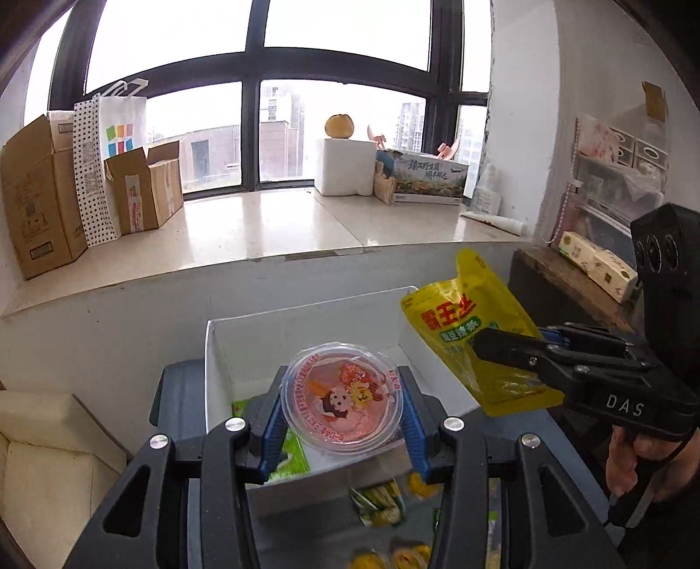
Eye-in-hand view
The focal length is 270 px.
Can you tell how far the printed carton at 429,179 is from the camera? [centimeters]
It's 74.8 cm away.
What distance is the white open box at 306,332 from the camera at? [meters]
It's about 0.352 m away.
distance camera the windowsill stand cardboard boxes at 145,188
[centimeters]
Maybe 45.8 cm.
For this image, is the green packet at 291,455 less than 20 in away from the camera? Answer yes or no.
Yes
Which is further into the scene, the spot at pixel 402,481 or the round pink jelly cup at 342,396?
Looks like the spot at pixel 402,481.
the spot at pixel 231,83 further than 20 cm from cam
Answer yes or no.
Yes
